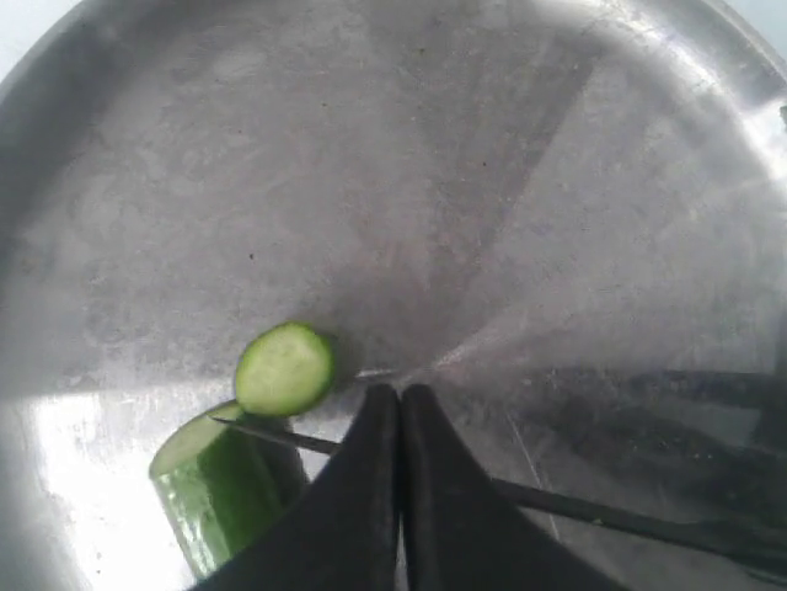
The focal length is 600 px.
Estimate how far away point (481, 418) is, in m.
0.165
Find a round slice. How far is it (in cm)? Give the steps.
Location: (274, 366)
Endpoints: (284, 324), (284, 415)
Apparent size = 415 - 324 = 91 px
Real size ~ 2.2 cm
Depth = focal length * real size / apparent size = 600 * 2.2 / 91 = 14.5 cm
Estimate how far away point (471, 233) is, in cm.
16.9
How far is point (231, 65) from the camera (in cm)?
16.7
